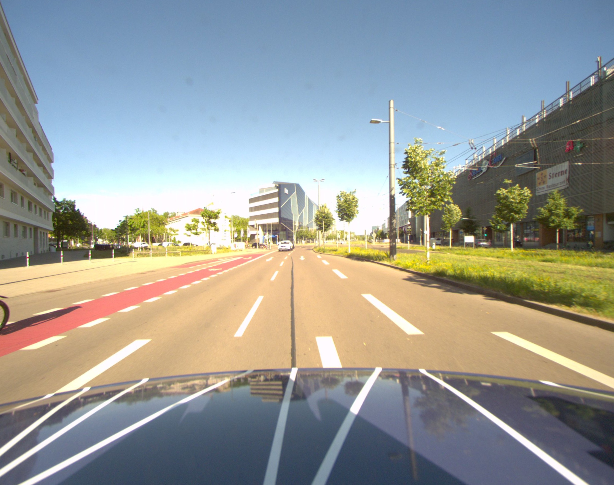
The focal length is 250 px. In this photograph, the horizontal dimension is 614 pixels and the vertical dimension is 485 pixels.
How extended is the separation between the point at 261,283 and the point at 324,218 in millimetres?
24892

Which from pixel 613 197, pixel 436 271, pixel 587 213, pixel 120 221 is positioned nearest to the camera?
pixel 436 271

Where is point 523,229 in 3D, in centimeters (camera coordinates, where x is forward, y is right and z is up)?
(5087, 4219, 246)

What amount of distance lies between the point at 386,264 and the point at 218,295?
9.79 m

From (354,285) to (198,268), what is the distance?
1187cm

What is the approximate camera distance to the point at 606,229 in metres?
34.7

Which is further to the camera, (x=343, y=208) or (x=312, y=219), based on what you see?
(x=312, y=219)

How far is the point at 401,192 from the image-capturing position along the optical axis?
40.8 feet

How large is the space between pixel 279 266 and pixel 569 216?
36.5 m

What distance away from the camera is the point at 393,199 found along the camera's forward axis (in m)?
14.9

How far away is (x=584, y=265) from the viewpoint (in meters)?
14.4

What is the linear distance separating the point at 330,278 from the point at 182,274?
8.37 metres

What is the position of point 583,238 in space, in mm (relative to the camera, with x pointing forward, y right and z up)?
(37403, 39221, 572)

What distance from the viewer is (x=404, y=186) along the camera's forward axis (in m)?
12.6

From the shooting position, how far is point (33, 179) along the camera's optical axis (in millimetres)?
26566

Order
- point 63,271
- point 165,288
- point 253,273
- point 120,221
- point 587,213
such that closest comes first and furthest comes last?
point 165,288 → point 253,273 → point 63,271 → point 587,213 → point 120,221

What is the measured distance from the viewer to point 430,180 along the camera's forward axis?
1193 centimetres

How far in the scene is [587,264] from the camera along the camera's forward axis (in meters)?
14.7

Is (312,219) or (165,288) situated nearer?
(165,288)

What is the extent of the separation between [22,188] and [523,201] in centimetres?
4572

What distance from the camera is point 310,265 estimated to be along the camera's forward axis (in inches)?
657

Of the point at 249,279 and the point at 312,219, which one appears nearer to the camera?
the point at 249,279

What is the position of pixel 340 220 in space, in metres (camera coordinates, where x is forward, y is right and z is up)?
(23.97, 3.09, 2.09)
